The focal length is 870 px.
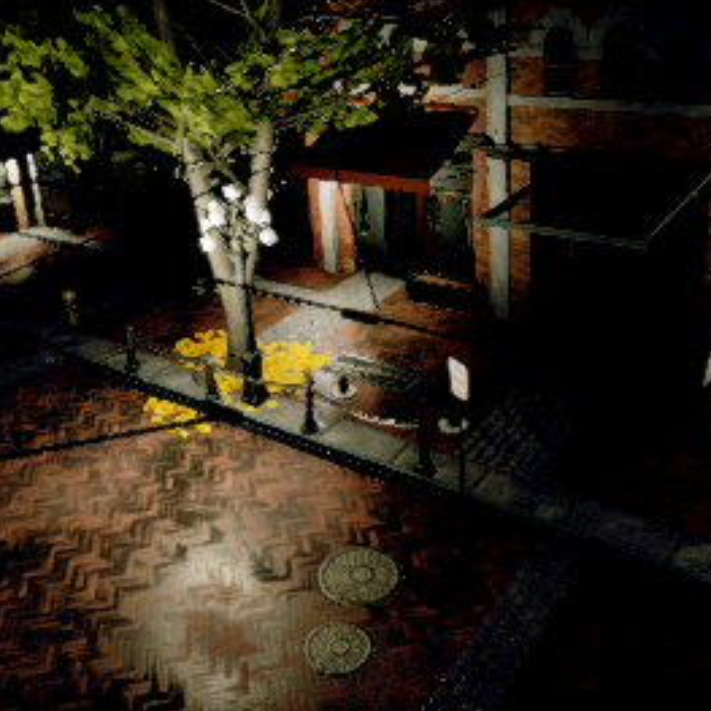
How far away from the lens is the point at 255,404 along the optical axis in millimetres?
14189

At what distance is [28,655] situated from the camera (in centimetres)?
1010

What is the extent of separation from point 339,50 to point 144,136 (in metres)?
3.52

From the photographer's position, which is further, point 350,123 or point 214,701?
point 350,123

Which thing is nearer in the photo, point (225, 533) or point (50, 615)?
point (50, 615)

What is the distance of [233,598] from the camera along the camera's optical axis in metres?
10.7

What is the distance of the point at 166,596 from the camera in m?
10.8

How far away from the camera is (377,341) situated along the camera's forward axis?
1612cm

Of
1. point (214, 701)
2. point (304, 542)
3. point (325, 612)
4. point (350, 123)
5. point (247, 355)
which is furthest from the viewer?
point (247, 355)

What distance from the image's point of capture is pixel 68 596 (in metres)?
10.9

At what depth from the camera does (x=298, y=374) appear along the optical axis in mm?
15117

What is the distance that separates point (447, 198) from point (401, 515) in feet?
24.3

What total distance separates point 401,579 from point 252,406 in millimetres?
4395

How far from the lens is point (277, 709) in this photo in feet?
30.8

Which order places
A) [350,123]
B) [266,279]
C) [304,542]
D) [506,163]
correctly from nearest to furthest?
[304,542], [350,123], [506,163], [266,279]

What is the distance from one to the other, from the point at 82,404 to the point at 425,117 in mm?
8158

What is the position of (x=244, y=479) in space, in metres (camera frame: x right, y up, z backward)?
(-1.64, -1.70, -12.80)

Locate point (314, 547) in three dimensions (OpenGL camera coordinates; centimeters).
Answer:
(-56, -234, -1149)

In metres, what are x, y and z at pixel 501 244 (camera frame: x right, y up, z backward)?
(2.63, 2.11, -15.99)

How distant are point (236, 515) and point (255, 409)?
7.94 ft

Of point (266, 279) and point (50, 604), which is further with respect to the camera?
point (266, 279)

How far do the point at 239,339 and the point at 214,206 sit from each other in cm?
274

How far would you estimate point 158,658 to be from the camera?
32.8 ft
